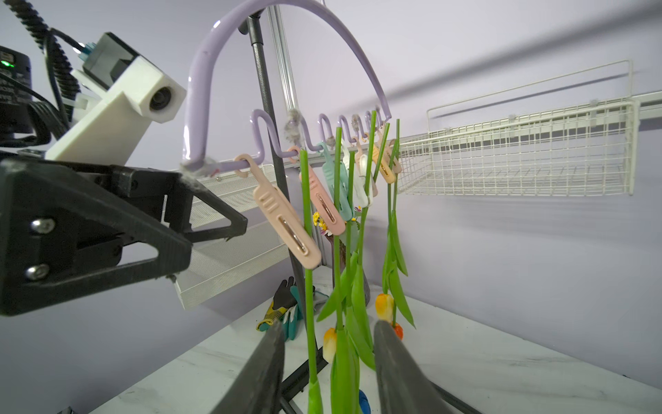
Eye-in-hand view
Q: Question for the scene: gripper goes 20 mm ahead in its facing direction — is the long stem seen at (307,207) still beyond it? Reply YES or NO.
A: YES
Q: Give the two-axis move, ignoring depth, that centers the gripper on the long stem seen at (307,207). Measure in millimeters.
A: 12 to the left and 28 up
